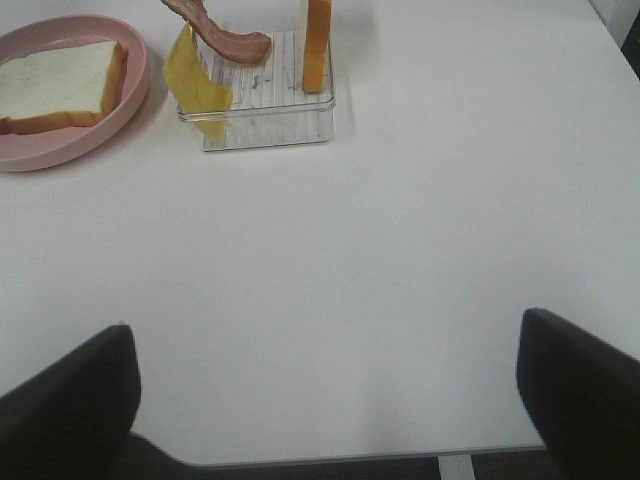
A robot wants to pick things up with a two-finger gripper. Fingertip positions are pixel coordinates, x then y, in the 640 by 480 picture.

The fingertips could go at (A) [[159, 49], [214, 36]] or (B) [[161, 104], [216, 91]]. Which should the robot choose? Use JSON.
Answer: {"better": "B", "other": "off_balance"}

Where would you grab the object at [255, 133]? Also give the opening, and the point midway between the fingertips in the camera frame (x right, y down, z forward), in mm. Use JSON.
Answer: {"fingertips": [[155, 81], [216, 70]], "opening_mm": 52, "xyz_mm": [-113, -124, 426]}

